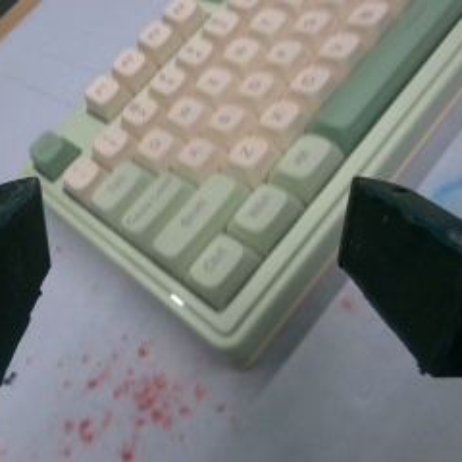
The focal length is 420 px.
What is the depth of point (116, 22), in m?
0.301
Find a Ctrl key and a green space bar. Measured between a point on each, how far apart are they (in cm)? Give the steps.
Ctrl key: pixel (222, 268), depth ≈ 13.4 cm
Green space bar: pixel (359, 102), depth ≈ 14.7 cm
Gap in the image plane ≈ 7.6 cm
Depth gap = 14.7 - 13.4 = 1.3 cm
Total distance = √(gap in the image plane² + depth gap²) = √(7.6² + 1.3²) = 7.7 cm
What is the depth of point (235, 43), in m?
0.183
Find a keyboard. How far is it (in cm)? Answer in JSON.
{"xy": [268, 99], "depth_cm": 16.5}
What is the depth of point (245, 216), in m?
0.140
